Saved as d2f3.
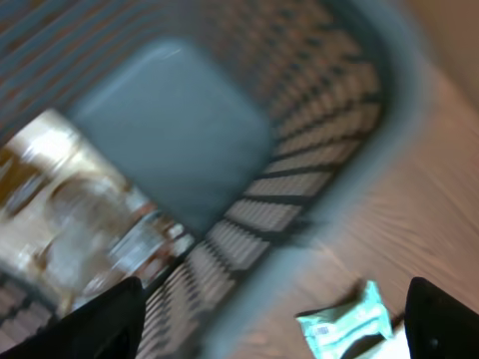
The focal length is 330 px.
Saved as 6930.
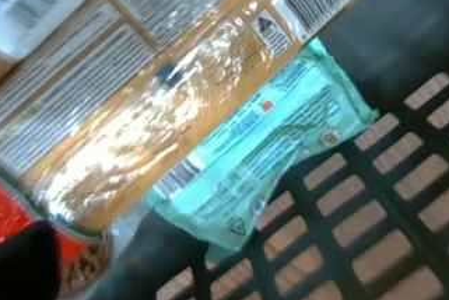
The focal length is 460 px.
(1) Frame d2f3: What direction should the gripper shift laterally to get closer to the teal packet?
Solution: Right
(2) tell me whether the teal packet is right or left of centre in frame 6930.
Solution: Right
